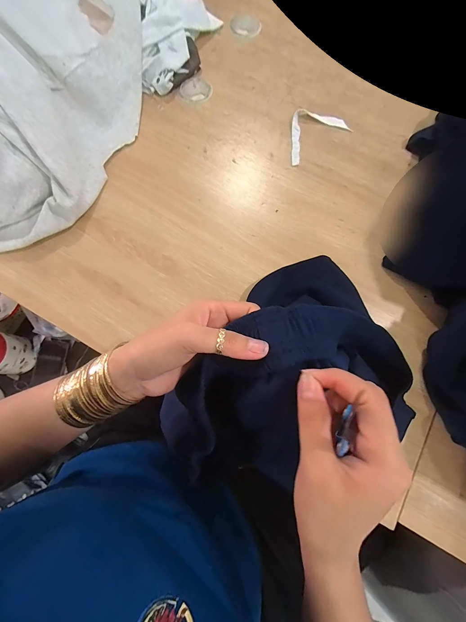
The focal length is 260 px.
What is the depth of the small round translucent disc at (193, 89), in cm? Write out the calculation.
Edges: (178, 90), (212, 90)
Actual size ≈ 6.5 cm
Size in the image = 212 - 178 = 34 px
Depth = focal length × actual size / size in the image = 260 × 6.5 / 34 = 49.7 cm
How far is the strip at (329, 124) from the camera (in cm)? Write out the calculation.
Edges: (290, 131), (352, 131)
Actual size ≈ 11.3 cm
Size in the image = 352 - 290 = 62 px
Depth = focal length × actual size / size in the image = 260 × 11.3 / 62 = 47.4 cm
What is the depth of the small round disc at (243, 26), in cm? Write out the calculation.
Edges: (230, 26), (261, 26)
Actual size ≈ 6.5 cm
Size in the image = 261 - 230 = 31 px
Depth = focal length × actual size / size in the image = 260 × 6.5 / 31 = 54.5 cm
